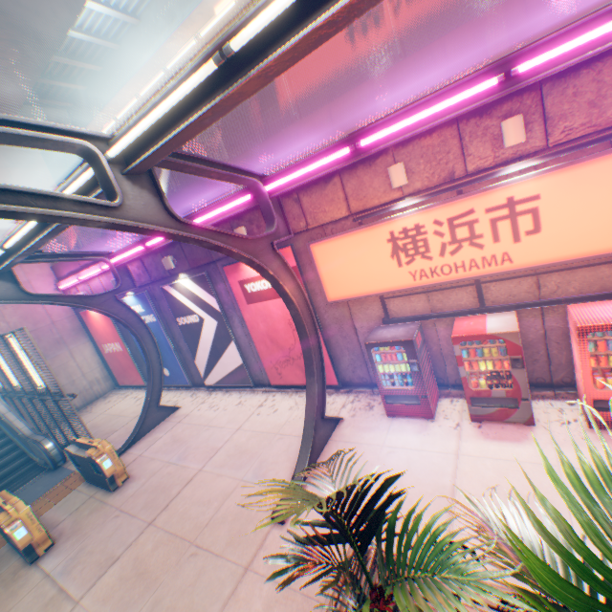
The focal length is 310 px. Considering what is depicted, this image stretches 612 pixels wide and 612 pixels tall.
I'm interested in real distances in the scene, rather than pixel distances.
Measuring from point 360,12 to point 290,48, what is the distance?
2.00 feet

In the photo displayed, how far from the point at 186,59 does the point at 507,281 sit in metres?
16.9

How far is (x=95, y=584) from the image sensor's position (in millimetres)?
5805

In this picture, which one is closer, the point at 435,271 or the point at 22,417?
the point at 435,271

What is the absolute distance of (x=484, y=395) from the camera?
6137 mm

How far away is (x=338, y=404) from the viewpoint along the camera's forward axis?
28.5 ft

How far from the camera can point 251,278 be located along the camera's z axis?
9.13 m

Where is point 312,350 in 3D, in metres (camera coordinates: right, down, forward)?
(0.15, 1.06, 7.27)

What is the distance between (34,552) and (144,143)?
29.9 ft

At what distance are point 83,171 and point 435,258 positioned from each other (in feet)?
20.8

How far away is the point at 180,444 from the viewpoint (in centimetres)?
946

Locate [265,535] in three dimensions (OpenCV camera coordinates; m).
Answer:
(-0.74, 4.20, 5.59)

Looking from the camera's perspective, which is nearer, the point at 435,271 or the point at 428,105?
the point at 428,105

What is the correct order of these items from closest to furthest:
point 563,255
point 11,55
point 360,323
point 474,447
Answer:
point 563,255, point 474,447, point 360,323, point 11,55

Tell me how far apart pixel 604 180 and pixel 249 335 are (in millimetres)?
9110

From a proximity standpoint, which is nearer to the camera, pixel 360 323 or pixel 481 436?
pixel 481 436

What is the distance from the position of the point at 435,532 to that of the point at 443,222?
530cm

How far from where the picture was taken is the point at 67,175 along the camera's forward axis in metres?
18.7

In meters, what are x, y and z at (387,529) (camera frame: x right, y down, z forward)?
(0.69, 1.88, 2.57)

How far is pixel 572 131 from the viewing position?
4.87m

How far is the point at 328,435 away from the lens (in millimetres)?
7457

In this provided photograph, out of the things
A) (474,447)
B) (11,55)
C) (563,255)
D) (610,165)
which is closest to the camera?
(610,165)

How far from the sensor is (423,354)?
22.8ft
